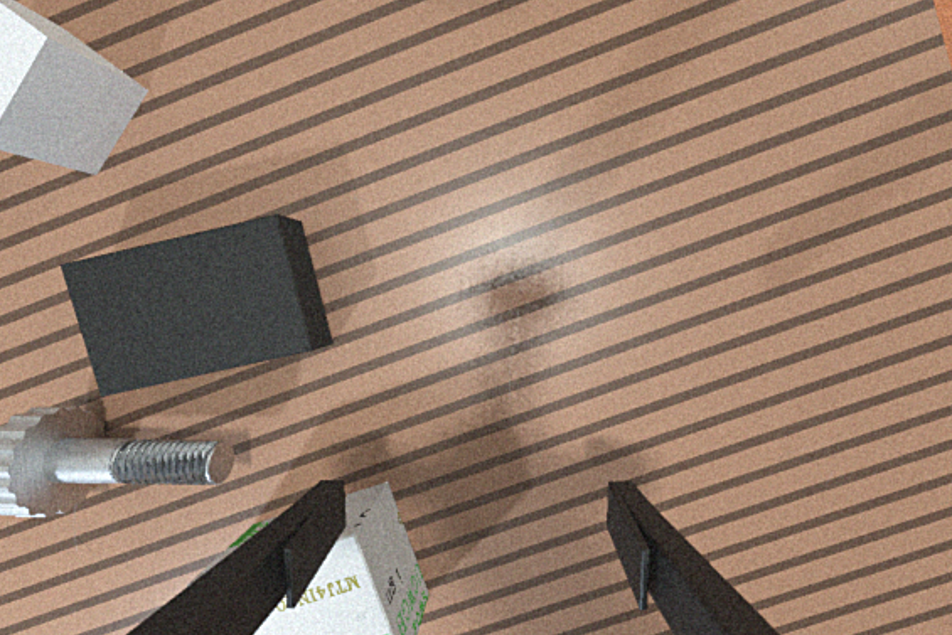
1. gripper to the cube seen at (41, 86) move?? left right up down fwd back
Left: 6.6in, up: 6.1in, forward: 1.1in
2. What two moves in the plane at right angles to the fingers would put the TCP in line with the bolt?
Left: 7.1in, up: 0.2in
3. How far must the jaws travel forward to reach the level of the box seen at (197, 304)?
1.6in
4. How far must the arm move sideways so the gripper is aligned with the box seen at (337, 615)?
Left: 2.2in
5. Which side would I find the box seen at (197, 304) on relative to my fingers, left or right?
Left
